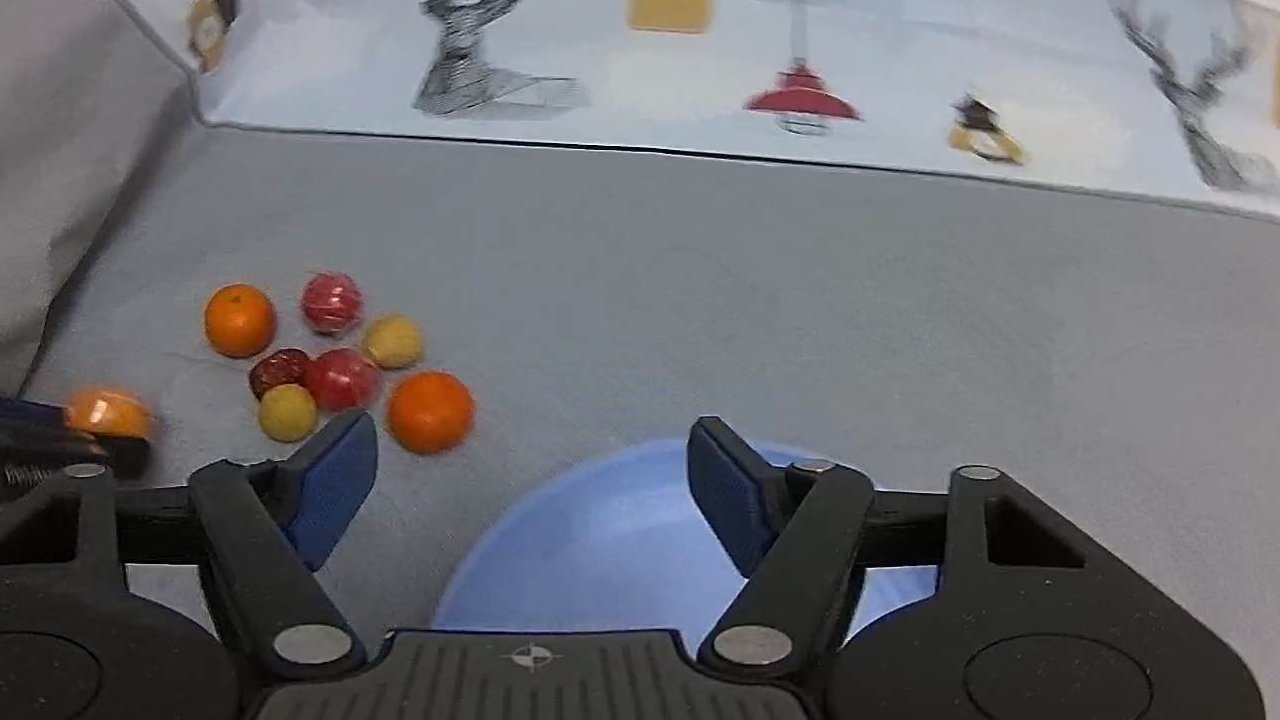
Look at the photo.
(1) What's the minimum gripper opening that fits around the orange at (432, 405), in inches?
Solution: around 1.5 in
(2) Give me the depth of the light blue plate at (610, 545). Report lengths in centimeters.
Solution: around 27.0 cm
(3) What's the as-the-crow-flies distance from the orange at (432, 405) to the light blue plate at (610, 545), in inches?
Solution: around 3.7 in
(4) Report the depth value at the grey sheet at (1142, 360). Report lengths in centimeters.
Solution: around 30.1 cm
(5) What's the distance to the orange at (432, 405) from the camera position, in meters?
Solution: around 0.311 m
